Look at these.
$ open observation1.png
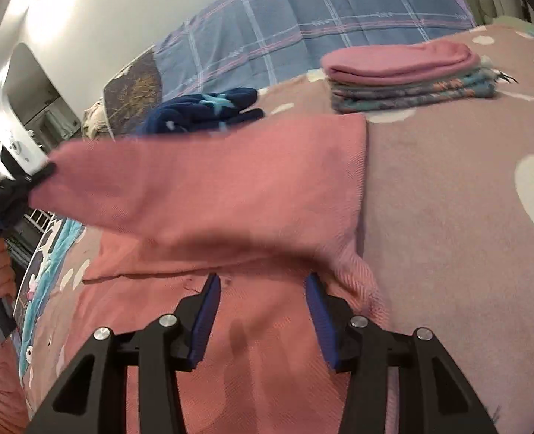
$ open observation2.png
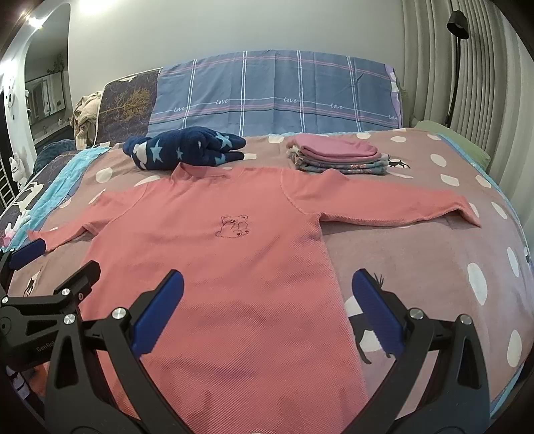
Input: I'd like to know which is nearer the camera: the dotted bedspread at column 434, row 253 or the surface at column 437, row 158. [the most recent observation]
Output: the dotted bedspread at column 434, row 253
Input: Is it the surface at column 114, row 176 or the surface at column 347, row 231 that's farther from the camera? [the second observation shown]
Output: the surface at column 114, row 176
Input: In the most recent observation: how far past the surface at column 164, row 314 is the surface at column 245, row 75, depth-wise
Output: 84.2 cm
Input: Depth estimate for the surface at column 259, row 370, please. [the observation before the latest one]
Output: 10.2 cm
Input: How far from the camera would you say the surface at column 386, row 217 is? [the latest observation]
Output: 27.7 cm
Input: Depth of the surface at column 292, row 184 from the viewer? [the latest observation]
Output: 37.1 cm
